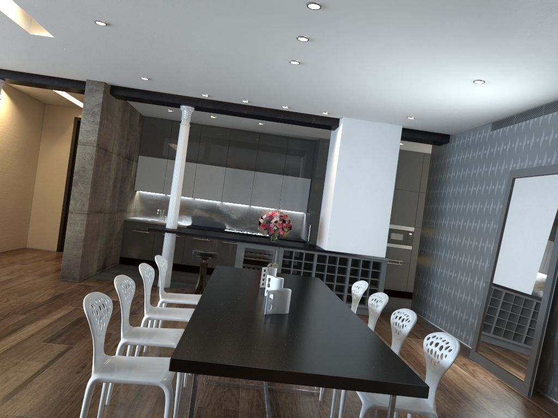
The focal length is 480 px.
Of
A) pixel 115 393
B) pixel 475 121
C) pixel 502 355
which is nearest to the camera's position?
pixel 115 393

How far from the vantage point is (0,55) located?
6388 mm

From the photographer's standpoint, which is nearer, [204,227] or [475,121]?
[475,121]

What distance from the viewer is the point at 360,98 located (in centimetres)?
615

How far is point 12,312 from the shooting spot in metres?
5.14

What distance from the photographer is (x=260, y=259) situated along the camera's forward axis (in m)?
7.38

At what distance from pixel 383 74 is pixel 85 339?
396cm

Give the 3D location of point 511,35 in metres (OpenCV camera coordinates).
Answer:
(1.76, -1.32, 3.66)

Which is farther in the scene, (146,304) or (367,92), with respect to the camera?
(367,92)

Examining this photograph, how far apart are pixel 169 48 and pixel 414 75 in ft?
8.41

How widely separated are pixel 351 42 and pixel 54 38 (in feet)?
10.8

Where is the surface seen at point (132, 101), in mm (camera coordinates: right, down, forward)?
(-2376, -1748, 7847)

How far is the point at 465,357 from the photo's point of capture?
577 centimetres

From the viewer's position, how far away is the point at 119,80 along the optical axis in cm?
694

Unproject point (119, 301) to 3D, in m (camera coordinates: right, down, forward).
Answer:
(-2.08, 1.21, 6.28)

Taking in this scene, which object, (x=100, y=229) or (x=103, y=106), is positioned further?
(x=100, y=229)

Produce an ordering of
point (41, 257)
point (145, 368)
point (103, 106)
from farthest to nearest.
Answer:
point (41, 257), point (103, 106), point (145, 368)

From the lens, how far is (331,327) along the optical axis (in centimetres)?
317

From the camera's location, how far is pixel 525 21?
3400 millimetres

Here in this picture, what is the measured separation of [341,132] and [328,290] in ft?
10.9

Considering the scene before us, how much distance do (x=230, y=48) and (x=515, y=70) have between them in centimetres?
269

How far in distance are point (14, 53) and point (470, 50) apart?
17.9 feet

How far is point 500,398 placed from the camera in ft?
14.6
